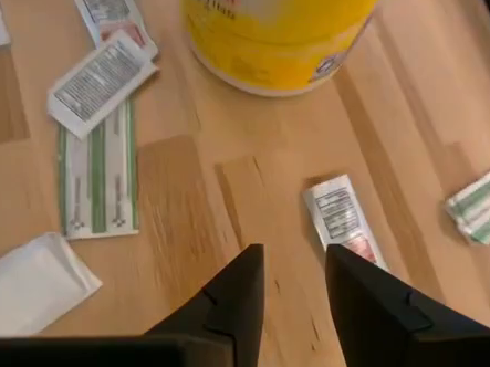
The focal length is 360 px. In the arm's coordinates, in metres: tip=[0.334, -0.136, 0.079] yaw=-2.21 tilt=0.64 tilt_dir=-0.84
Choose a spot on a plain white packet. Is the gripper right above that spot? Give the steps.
Plain white packet: at (39, 282)
Going straight down, the gripper lands at: (259, 272)
Error right in the image ≈ -0.111 m
Error up in the image ≈ -0.007 m
Image right, in the arm's axes = (cos(yaw), sin(yaw)) = (cos(-2.21), sin(-2.21)) = (-0.597, -0.803)
Image up, in the arm's axes = (-sin(yaw), cos(yaw)) = (0.803, -0.597)
Move = error right × image right + error up × image up = -0.111 × (-0.597, -0.803) + (-0.007) × (0.803, -0.597) = (0.061, 0.093) m
Target = tip + move = (0.334, -0.136) + (0.061, 0.093) = (0.395, -0.043) m
Distance to move = √(0.061² + 0.093²) = 0.111 m
Lined up (within 0.02 m)? 0.111 ≥ 0.02, so no
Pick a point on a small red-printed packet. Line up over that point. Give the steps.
Small red-printed packet: at (331, 199)
Going straight down, the gripper lands at: (259, 272)
Error right in the image ≈ 0.043 m
Error up in the image ≈ 0.043 m
Image right, in the arm's axes = (cos(yaw), sin(yaw)) = (cos(-2.21), sin(-2.21)) = (-0.597, -0.803)
Image up, in the arm's axes = (-sin(yaw), cos(yaw)) = (0.803, -0.597)
Move = error right × image right + error up × image up = 0.043 × (-0.597, -0.803) + 0.043 × (0.803, -0.597) = (0.009, -0.060) m
Target = tip + move = (0.334, -0.136) + (0.009, -0.060) = (0.343, -0.196) m
Distance to move = √(0.009² + (-0.060)²) = 0.061 m
Already lined up (within 0.02 m)? 0.061 ≥ 0.02, so no
